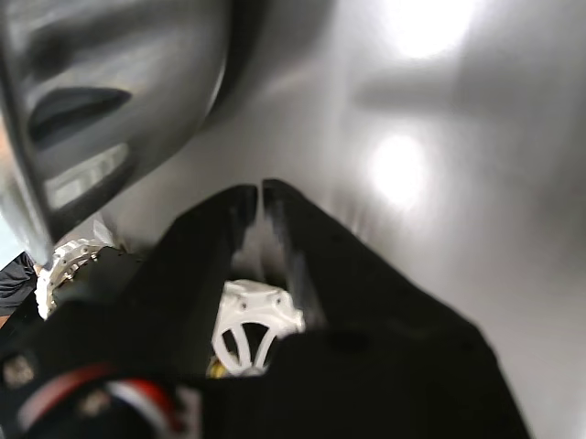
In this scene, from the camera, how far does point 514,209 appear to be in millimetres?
118

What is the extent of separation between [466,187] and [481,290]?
4.6 centimetres

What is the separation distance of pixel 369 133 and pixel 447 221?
1.75 inches

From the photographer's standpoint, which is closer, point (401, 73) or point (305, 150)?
point (401, 73)

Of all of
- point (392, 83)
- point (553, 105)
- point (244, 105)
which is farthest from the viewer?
point (244, 105)

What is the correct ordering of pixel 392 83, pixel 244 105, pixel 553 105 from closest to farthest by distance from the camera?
pixel 553 105, pixel 392 83, pixel 244 105

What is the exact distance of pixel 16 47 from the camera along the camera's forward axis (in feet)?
0.21

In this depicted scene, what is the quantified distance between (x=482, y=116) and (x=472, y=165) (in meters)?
0.02

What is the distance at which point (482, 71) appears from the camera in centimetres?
10.1

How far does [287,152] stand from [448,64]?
0.08 m

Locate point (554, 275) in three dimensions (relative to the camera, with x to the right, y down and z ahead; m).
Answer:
(0.101, 0.020, 0.116)

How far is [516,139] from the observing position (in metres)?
0.10

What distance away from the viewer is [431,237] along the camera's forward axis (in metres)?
0.15

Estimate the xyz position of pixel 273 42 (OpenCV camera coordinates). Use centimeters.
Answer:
(-0.4, -7.0, 14.2)

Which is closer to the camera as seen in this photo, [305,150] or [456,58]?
[456,58]

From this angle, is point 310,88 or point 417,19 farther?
point 310,88

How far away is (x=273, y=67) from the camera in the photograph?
14.9 cm

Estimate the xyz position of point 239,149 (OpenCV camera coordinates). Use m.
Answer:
(-0.021, -0.035, 0.190)

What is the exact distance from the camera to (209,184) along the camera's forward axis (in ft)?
0.72

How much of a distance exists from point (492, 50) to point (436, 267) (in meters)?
0.09

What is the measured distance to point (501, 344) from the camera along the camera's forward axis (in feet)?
0.49

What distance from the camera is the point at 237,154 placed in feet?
0.63

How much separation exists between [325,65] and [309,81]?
0.01 meters
